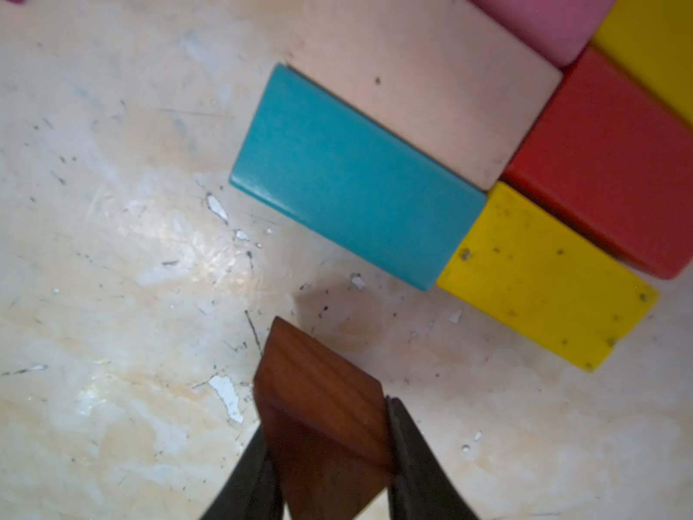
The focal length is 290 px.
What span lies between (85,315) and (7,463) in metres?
0.077

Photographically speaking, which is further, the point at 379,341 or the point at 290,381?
the point at 379,341

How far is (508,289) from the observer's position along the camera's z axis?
86 mm

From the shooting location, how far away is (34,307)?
9.3 centimetres

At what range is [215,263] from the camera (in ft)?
0.305

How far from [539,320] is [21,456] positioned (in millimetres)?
196

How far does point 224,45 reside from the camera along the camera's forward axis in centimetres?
7.4

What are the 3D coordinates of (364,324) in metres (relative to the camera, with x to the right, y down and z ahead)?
(0.006, 0.021, 0.104)

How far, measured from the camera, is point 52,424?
0.108 metres

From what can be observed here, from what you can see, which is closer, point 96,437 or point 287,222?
point 287,222

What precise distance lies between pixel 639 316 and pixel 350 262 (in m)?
0.088

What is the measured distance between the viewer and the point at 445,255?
81mm

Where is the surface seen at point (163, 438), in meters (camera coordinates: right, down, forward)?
(-0.073, 0.065, 0.114)

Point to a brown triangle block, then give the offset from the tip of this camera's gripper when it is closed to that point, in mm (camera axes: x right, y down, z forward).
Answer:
[318, 395], offset (-3, -16, -22)

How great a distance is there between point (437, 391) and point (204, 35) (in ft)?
0.434

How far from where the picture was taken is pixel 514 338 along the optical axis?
0.111 meters

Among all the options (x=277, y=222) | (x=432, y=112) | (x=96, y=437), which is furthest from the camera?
(x=96, y=437)

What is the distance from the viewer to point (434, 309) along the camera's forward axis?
104 millimetres
